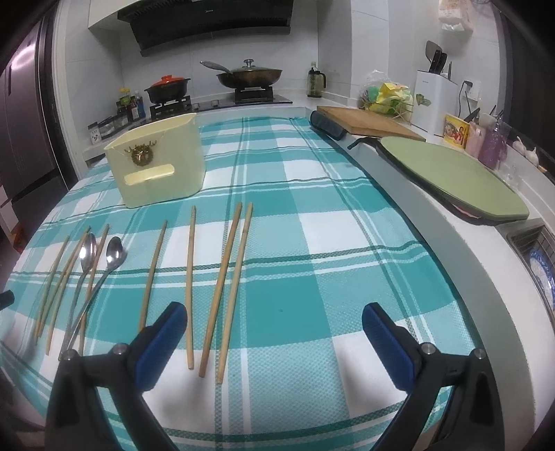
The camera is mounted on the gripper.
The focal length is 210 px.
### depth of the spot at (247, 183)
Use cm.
35.8 cm

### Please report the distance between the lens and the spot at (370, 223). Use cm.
27.1 cm

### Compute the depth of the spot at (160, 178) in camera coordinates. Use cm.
30.1 cm

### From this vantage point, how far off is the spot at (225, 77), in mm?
741 mm

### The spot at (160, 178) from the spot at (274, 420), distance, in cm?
35.0 cm

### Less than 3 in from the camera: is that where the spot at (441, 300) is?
no

